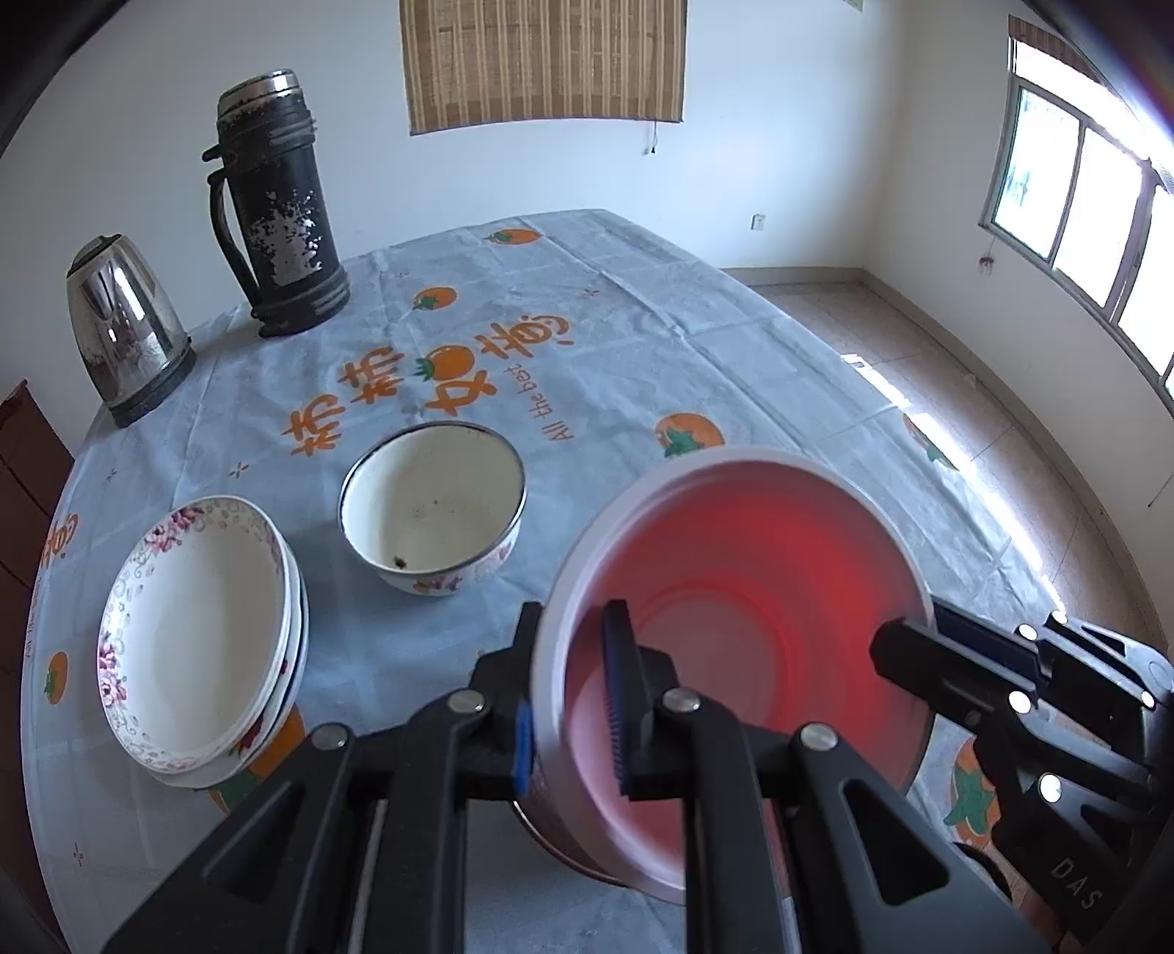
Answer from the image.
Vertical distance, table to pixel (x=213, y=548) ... 30 mm
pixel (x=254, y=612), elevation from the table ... 20 mm
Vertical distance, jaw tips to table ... 103 mm
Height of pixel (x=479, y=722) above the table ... 144 mm
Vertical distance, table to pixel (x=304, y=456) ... 0 mm
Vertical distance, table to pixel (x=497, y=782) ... 148 mm
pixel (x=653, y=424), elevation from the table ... 0 mm
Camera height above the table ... 228 mm
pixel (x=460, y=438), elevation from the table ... 42 mm
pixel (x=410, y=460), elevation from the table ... 31 mm
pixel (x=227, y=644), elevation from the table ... 16 mm
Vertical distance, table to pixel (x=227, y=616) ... 17 mm
